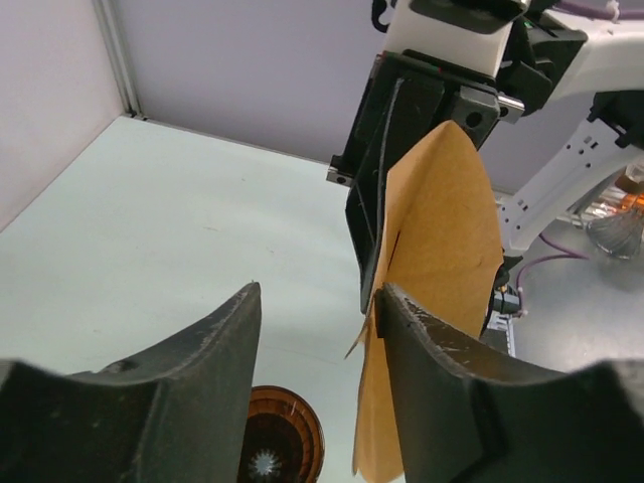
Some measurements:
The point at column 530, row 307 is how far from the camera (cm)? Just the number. 68.1
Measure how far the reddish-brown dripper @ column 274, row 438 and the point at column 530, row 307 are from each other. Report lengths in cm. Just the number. 50.5
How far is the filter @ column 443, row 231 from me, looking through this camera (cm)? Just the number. 15.7
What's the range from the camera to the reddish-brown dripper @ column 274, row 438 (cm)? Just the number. 40.2
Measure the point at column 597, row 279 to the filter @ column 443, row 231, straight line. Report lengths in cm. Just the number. 75.9
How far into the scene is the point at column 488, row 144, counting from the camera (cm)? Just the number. 80.8
